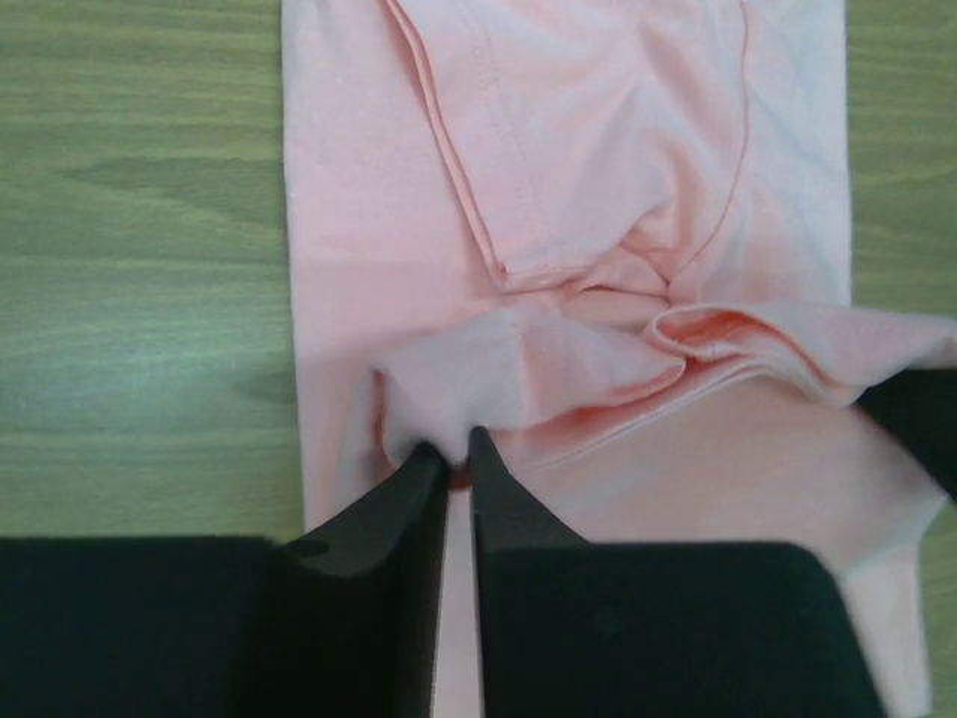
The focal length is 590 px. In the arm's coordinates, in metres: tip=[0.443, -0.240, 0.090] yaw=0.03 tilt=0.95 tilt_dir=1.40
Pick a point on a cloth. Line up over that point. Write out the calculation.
Cloth: at (570, 213)
Spot straight below the gripper: (415, 426)
Offset right in the image ≈ 0.057 m
Offset up in the image ≈ 0.079 m
Image right, in the arm's axes = (cos(yaw), sin(yaw)) = (cos(0.03), sin(0.03)) = (1.000, 0.030)
Image up, in the arm's axes = (-sin(yaw), cos(yaw)) = (-0.030, 1.000)
Move = offset right × image right + offset up × image up = 0.057 × (1.000, 0.030) + 0.079 × (-0.030, 1.000) = (0.055, 0.081) m
Goal = tip + move = (0.443, -0.240) + (0.055, 0.081) = (0.498, -0.159) m
Length of the move = √(0.055² + 0.081²) = 0.098 m
Lined up to begin with (within 0.02 m)? 0.098 ≥ 0.02, so no
